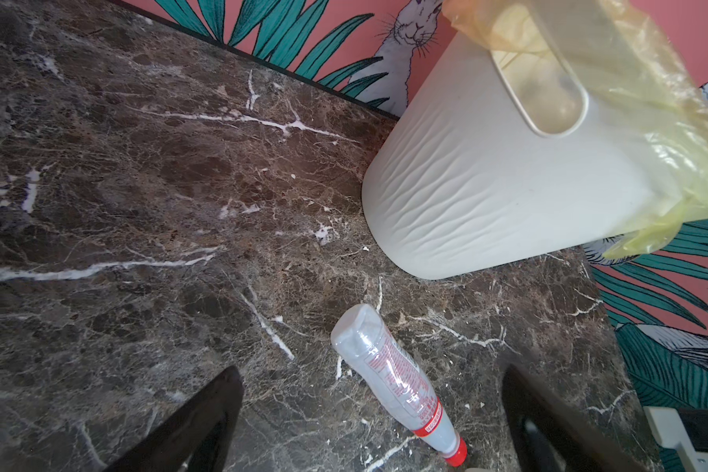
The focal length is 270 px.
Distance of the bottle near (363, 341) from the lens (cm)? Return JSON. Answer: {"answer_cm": 25.7}
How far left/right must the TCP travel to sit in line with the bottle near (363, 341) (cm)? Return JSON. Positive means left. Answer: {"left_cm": 0.8}
